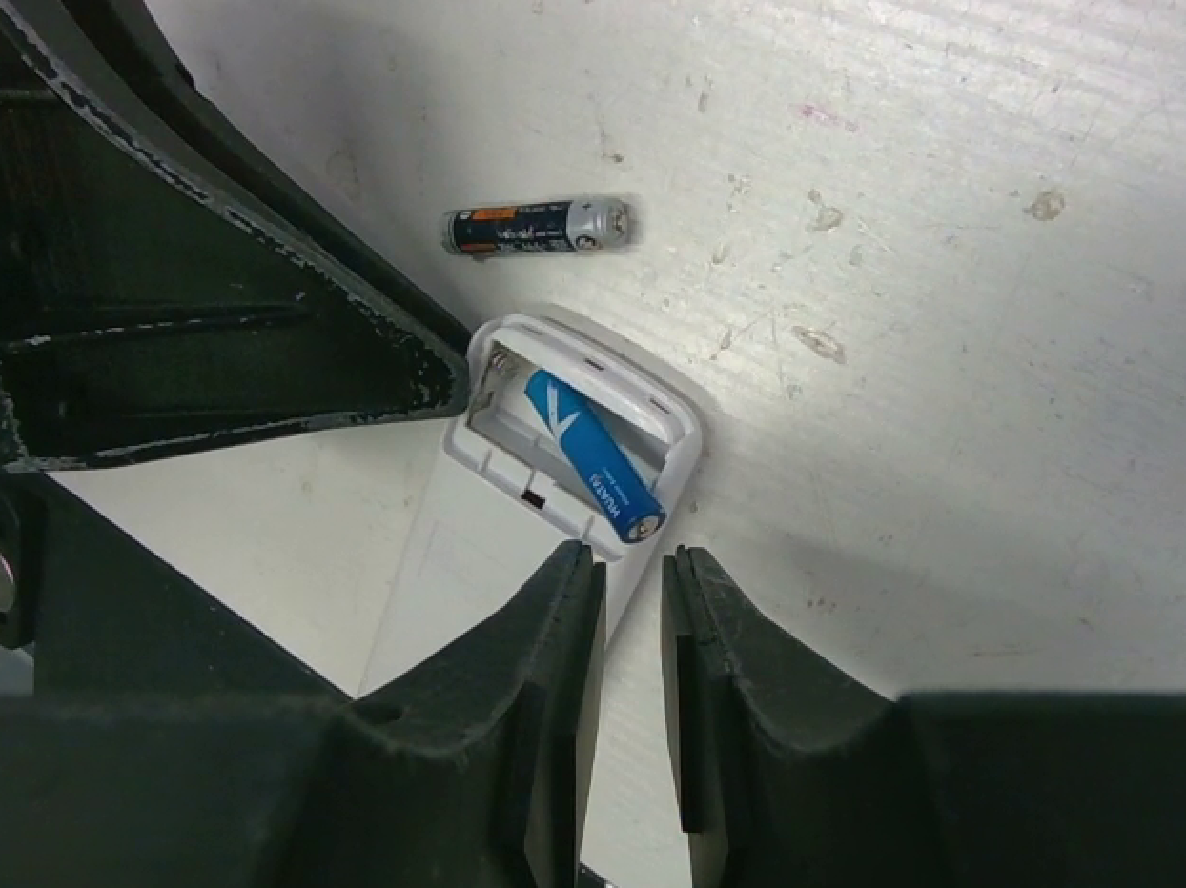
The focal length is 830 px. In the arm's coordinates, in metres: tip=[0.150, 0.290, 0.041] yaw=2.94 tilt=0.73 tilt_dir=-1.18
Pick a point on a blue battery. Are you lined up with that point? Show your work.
Blue battery: at (628, 504)
Where the gripper would land, going straight down: (680, 518)
Offset right in the picture ≈ -0.006 m
Offset up in the picture ≈ 0.006 m
Picture right, in the arm's axes = (cos(yaw), sin(yaw)) = (cos(2.94), sin(2.94)) = (-0.980, 0.200)
Picture up, in the arm's axes = (-sin(yaw), cos(yaw)) = (-0.200, -0.980)
Move = offset right × picture right + offset up × picture up = -0.006 × (-0.980, 0.200) + 0.006 × (-0.200, -0.980) = (0.005, -0.007) m
Goal = tip + move = (0.150, 0.290) + (0.005, -0.007) = (0.155, 0.283) m
Length of the move = √(0.005² + (-0.007)²) = 0.009 m
Lined up (within 0.02 m)? 0.009 < 0.02, so yes
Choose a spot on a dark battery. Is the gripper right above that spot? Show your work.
Dark battery: at (584, 223)
Where the gripper would land, going straight down: (680, 518)
Offset right in the picture ≈ -0.023 m
Offset up in the picture ≈ 0.058 m
Picture right, in the arm's axes = (cos(yaw), sin(yaw)) = (cos(2.94), sin(2.94)) = (-0.980, 0.200)
Picture up, in the arm's axes = (-sin(yaw), cos(yaw)) = (-0.200, -0.980)
Move = offset right × picture right + offset up × picture up = -0.023 × (-0.980, 0.200) + 0.058 × (-0.200, -0.980) = (0.011, -0.061) m
Goal = tip + move = (0.150, 0.290) + (0.011, -0.061) = (0.161, 0.229) m
Length of the move = √(0.011² + (-0.061)²) = 0.062 m
Lined up (within 0.02 m)? 0.062 ≥ 0.02, so no
